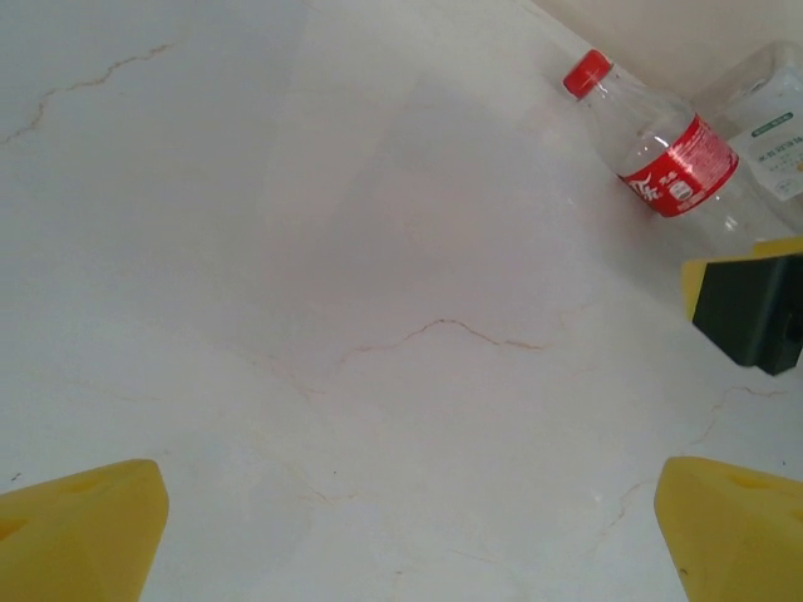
Operator: Lining up with the white label — what's the left/right and up/down move for the gripper?
[A] right by 29.0 centimeters / up by 1.5 centimeters
[B] left by 29.0 centimeters / up by 1.5 centimeters
Robot: A
Operator: Estimate the distance from the camera to the white label.
[A] 65.2 centimeters
[B] 39.2 centimeters
Robot: B
